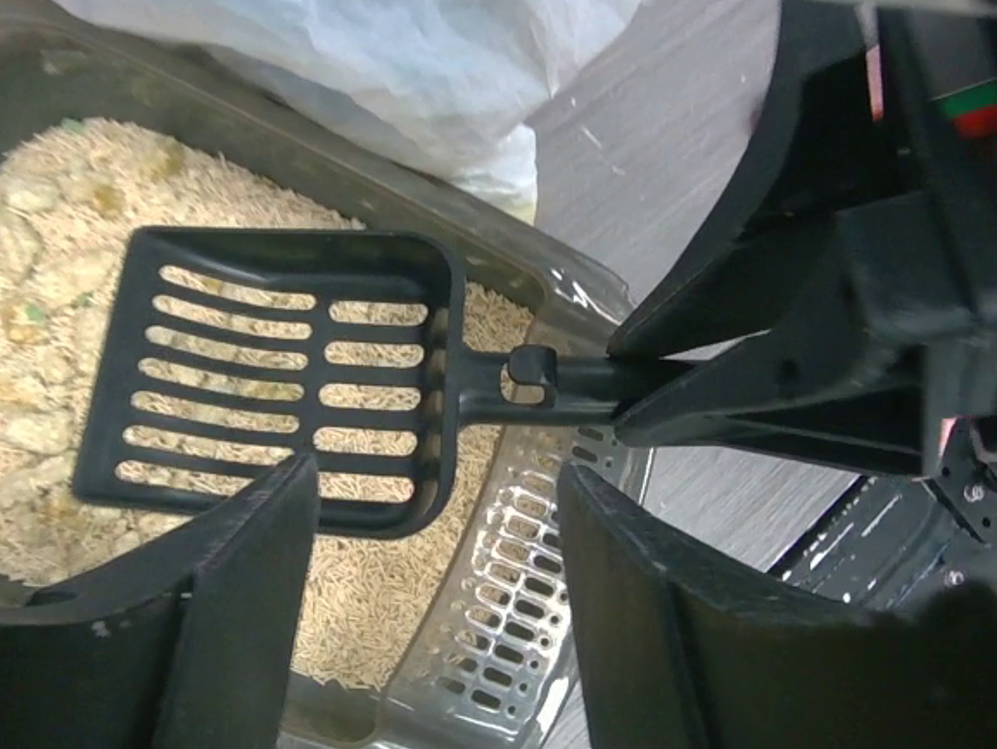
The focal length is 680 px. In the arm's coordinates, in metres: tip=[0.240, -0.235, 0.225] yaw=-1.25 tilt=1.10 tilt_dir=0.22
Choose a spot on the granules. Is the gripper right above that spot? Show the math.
Granules: at (272, 383)
Where the gripper would land: (396, 489)
Gap right in the picture ≈ -0.041 m
Gap up in the picture ≈ 0.037 m
Picture right, in the arm's axes = (cos(yaw), sin(yaw)) = (cos(-1.25), sin(-1.25)) = (0.315, -0.949)
Picture up, in the arm's axes = (-sin(yaw), cos(yaw)) = (0.949, 0.315)
Move = gap right × picture right + gap up × picture up = -0.041 × (0.315, -0.949) + 0.037 × (0.949, 0.315) = (0.022, 0.051) m
Target = tip + move = (0.240, -0.235) + (0.022, 0.051) = (0.262, -0.184) m
Length of the move = √(0.022² + 0.051²) = 0.056 m
Lined up (within 0.02 m)? 0.056 ≥ 0.02, so no
